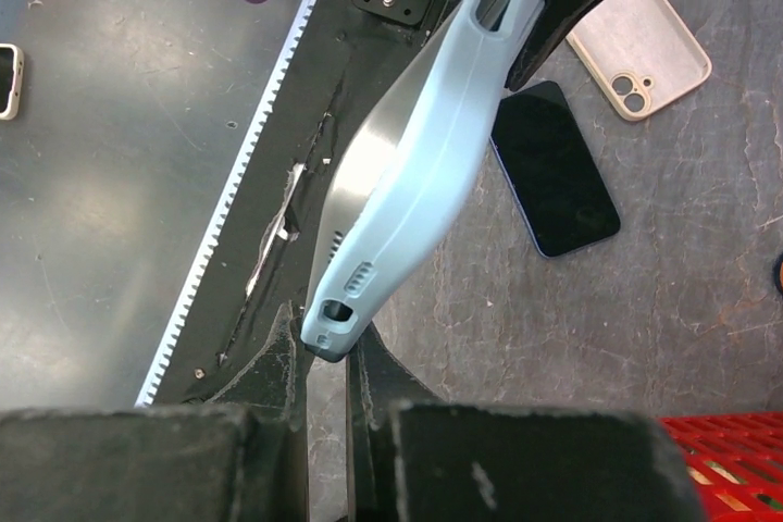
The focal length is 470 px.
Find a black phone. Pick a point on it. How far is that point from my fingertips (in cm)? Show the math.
Where the fingertips would meet: at (329, 317), depth: about 14.9 cm
Black phone: at (538, 141), depth: about 40.4 cm
Forward = object depth - fingertip depth = 40.4 - 14.9 = 25.5 cm
Right of the fingertips: about 17.7 cm
Down from the fingertips: about -12.2 cm
Distance = sqrt(forward^2 + right^2 + down^2) = sqrt(25.5^2 + 17.7^2 + (-12.2)^2) = 33.4 cm
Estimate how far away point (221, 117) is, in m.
0.464
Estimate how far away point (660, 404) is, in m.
0.389
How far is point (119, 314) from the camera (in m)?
0.482
